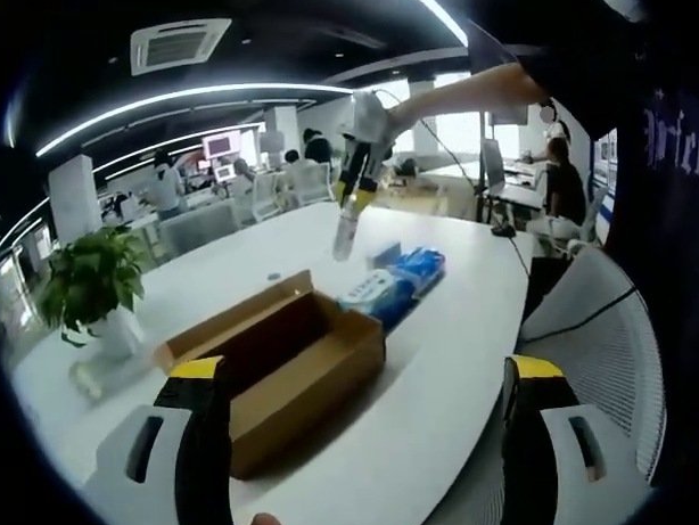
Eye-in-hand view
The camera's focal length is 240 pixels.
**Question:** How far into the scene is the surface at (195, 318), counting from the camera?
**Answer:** 50.2 cm

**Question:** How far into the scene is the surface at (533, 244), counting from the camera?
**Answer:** 65.3 cm

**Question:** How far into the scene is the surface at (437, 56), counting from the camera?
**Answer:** 295.9 cm

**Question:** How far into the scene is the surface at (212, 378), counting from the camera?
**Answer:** 8.1 cm

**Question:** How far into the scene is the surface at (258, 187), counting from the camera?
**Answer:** 262.7 cm

